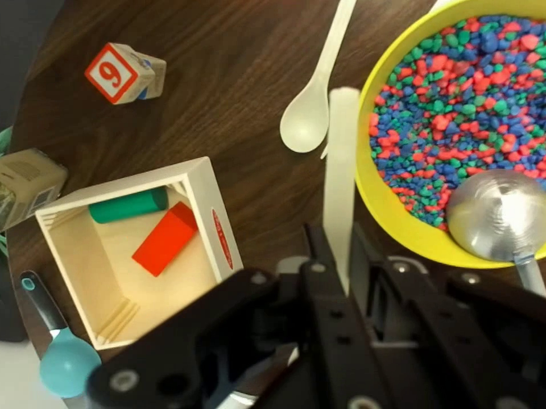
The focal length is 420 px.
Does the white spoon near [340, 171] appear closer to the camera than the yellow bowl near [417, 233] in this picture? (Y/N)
Y
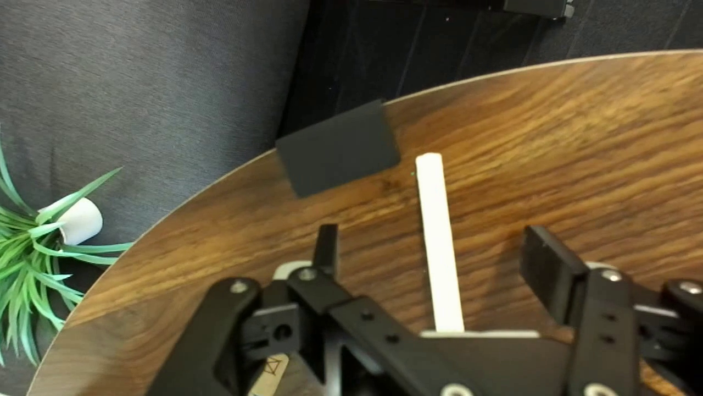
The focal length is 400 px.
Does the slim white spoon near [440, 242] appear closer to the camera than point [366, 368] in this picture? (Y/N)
N
